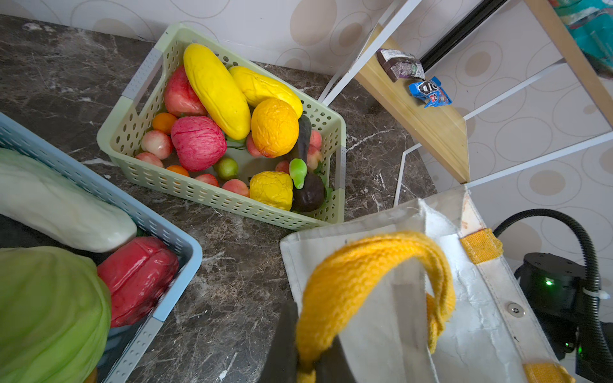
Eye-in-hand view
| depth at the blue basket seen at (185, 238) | 208 mm |
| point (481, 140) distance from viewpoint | 609 mm |
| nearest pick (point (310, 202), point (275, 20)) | point (310, 202) |
